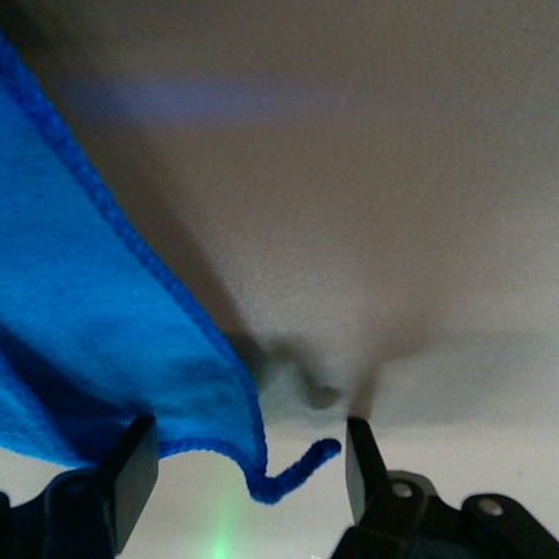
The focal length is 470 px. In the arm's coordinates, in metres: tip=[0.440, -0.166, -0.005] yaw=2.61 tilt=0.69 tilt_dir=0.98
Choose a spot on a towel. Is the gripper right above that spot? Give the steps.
Towel: at (48, 331)
Spot straight below the gripper: (255, 437)
Gap right in the image ~ -0.047 m
Gap up in the image ~ 0.069 m
Image right, in the arm's axes = (cos(yaw), sin(yaw)) = (cos(2.61), sin(2.61)) = (-0.862, 0.507)
Image up, in the arm's axes = (-sin(yaw), cos(yaw)) = (-0.507, -0.862)
Move = gap right * image right + gap up * image up = -0.047 * (-0.862, 0.507) + 0.069 * (-0.507, -0.862) = (0.006, -0.083) m
Target = tip + move = (0.440, -0.166) + (0.006, -0.083) = (0.446, -0.249) m
Distance to move = sqrt(0.006**2 + (-0.083)**2) = 0.083 m
Lined up (within 0.02 m)? 0.083 >= 0.02, so no
